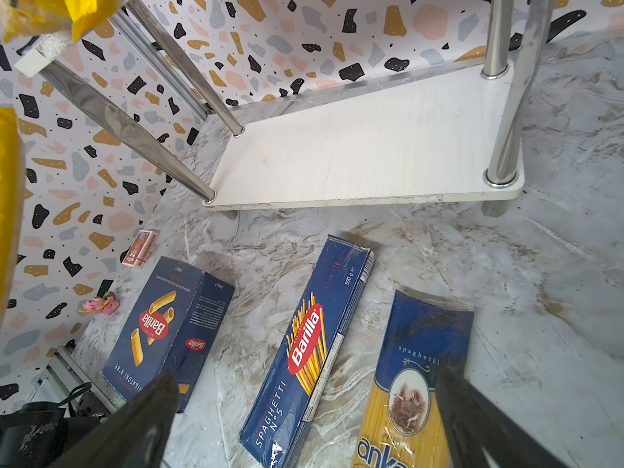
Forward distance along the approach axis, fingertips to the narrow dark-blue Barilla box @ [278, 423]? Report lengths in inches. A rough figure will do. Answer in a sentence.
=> Counting only the direction the gripper points, the narrow dark-blue Barilla box @ [278, 423] is ahead of the jaw tips by 4 inches.
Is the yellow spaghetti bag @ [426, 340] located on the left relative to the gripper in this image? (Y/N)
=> N
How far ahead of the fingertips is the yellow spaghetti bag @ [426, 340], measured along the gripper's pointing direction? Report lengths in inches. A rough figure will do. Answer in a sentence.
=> The remaining forward travel before the fingers are even with the yellow spaghetti bag @ [426, 340] is 6 inches.
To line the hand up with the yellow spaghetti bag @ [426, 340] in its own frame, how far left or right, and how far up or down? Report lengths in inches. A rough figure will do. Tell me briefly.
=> Shift 5 inches right and 5 inches down.
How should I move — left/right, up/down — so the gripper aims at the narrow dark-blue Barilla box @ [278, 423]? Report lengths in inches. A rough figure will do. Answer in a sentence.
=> To point right at the narrow dark-blue Barilla box @ [278, 423], I need to shift 1 inch to the left and 9 inches down.
